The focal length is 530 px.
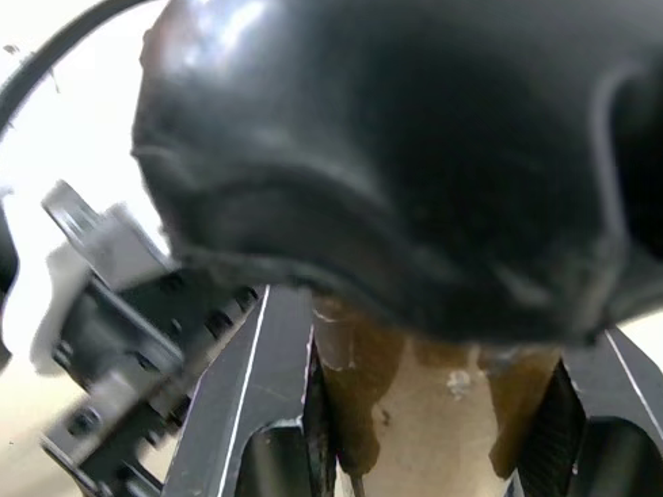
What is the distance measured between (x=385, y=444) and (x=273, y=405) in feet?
0.047

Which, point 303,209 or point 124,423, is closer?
point 303,209

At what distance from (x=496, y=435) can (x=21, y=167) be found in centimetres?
12.1

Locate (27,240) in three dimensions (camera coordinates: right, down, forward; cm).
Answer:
(-6.6, -0.2, 11.7)

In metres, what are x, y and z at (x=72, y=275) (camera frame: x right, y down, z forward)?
(-0.058, 0.006, 0.122)

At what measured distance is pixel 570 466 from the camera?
61 millimetres

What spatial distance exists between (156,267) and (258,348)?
6.0cm

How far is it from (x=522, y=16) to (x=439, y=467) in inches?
1.98

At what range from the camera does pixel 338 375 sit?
0.200ft

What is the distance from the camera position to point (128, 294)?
122 millimetres

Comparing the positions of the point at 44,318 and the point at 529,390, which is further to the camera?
the point at 44,318

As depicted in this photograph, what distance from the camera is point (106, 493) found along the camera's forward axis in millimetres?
126

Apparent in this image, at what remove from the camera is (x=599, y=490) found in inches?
2.37

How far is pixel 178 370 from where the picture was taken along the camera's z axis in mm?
125

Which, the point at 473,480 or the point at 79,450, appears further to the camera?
the point at 79,450

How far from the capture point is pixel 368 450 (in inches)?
2.57

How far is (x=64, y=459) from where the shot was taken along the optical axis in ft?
0.395
